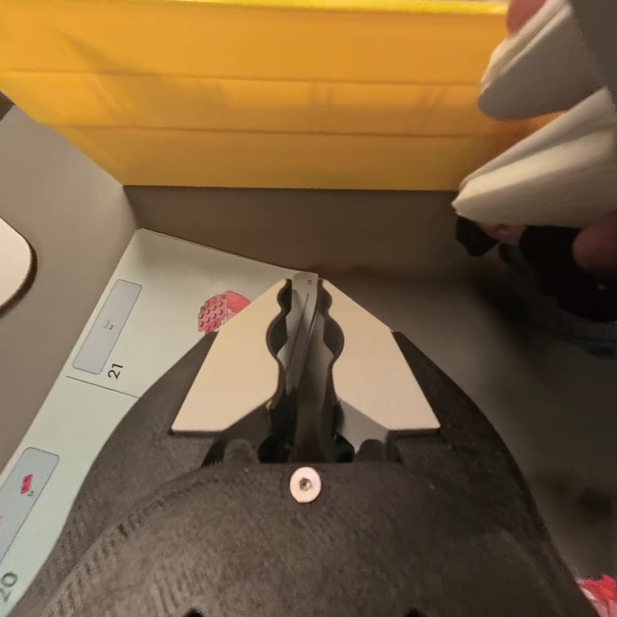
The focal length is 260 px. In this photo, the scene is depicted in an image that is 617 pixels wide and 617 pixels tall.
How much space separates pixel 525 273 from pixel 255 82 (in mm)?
178

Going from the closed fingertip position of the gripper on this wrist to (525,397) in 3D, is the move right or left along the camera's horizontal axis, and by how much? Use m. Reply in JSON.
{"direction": "right", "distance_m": 0.123}

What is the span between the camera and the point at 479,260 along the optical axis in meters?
0.169

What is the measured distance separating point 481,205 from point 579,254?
0.082 feet

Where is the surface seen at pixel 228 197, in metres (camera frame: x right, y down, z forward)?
(-0.054, -0.076, 0.176)

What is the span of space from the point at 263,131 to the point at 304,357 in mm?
119

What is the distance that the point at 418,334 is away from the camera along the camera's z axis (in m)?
0.155

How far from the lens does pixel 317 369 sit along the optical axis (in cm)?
14.8

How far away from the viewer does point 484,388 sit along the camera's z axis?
147mm

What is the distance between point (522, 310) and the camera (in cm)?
16.1

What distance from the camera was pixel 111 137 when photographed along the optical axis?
0.430ft

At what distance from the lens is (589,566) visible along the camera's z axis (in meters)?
0.125

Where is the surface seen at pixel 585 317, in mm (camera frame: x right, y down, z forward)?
(122, 4, 114)

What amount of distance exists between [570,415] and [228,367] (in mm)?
188

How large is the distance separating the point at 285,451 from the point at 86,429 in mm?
104

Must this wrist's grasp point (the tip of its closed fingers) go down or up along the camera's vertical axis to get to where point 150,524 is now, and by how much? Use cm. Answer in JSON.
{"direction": "down", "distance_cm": 5.3}

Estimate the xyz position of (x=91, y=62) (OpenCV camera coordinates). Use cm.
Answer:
(-7.9, -9.0, 9.4)

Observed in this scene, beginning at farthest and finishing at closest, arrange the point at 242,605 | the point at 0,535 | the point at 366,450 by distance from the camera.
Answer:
the point at 0,535
the point at 366,450
the point at 242,605

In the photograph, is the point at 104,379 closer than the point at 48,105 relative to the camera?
No

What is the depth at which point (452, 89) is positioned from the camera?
0.105m

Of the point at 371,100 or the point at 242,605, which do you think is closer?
the point at 242,605

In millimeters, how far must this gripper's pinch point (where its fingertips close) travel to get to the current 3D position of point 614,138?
122

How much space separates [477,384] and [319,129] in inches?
6.34

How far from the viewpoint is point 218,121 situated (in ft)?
0.400

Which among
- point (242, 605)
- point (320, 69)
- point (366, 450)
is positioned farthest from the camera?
point (320, 69)

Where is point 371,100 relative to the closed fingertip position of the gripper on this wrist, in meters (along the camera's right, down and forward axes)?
(0.027, -0.074, -0.041)

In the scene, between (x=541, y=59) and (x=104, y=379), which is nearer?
(x=541, y=59)
